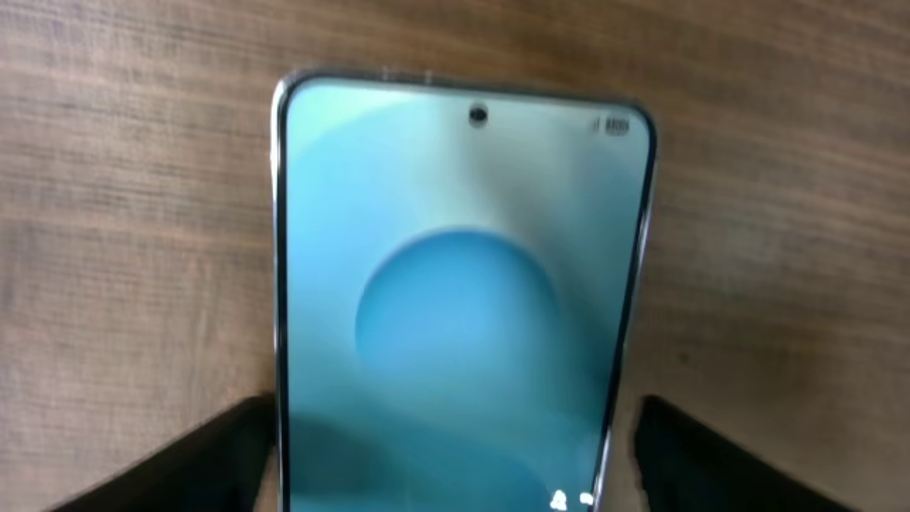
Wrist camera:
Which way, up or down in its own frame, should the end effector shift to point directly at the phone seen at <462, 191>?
Up.
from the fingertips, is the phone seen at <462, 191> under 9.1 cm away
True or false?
True.
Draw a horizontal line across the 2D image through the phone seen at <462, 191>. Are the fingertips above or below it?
Below.
